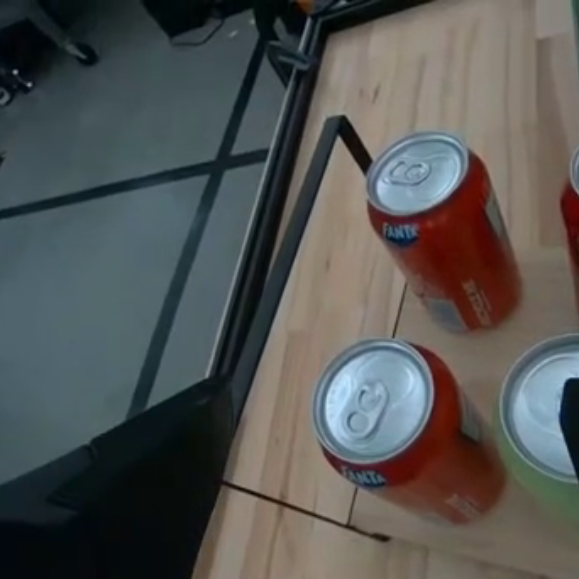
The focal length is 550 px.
[request] In a left-right mirrored copy of the photo, which side of the green Sprite can at [571, 356] is the orange can at [397, 424] on, left or right?
[reply] right
[request] Suppose the red can at [435, 214] is rotated so it points at the green Sprite can at [571, 356]. Does it then point right or left in the camera's view?
[reply] right
[request] To tow the red can at [435, 214] closer to the centre of the photo, which side of it should the rope be tied to, left or right?
[reply] left
[request] If a loop walks image rows from top to bottom, which of the green Sprite can at [571, 356] or the red can at [435, 214] does it hit last?
[reply] the green Sprite can
[request] Looking from the bottom of the picture upward, is the orange can at [397, 424] seen later than the red can at [435, 214]?
[reply] no
